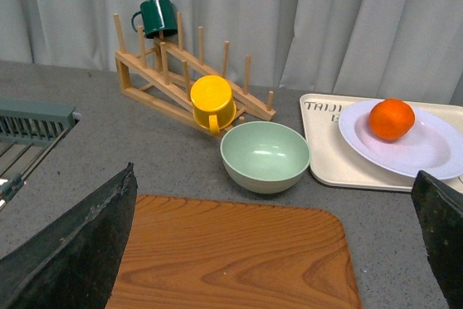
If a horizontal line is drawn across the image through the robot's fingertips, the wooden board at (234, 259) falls below it.
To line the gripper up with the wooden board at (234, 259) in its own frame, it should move 1.7 centimeters left and 27.0 centimeters down.
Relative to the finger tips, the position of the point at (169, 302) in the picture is lower.
